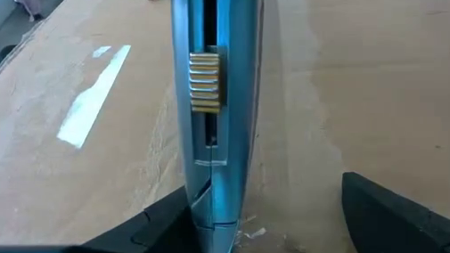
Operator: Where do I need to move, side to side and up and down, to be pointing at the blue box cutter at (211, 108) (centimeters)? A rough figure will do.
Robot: Needs 2 centimeters to the left and 4 centimeters up to point at the blue box cutter at (211, 108).
